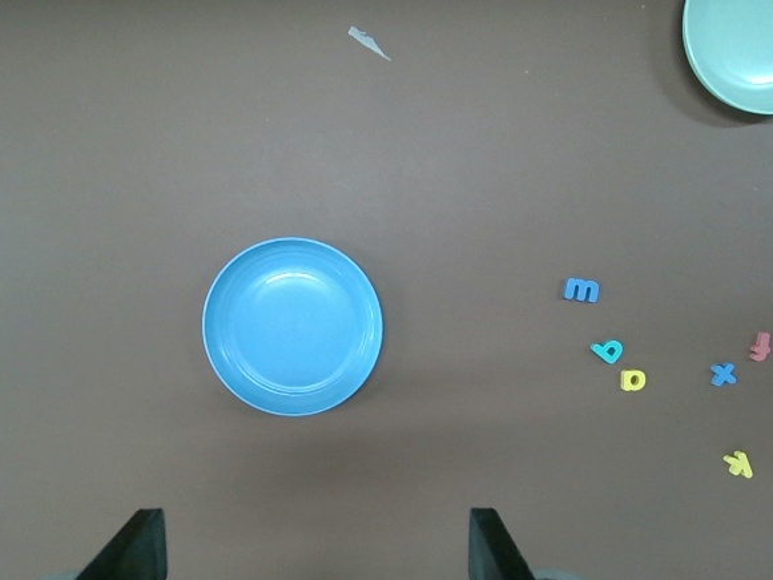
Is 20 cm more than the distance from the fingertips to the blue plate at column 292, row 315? no
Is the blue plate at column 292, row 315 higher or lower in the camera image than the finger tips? higher
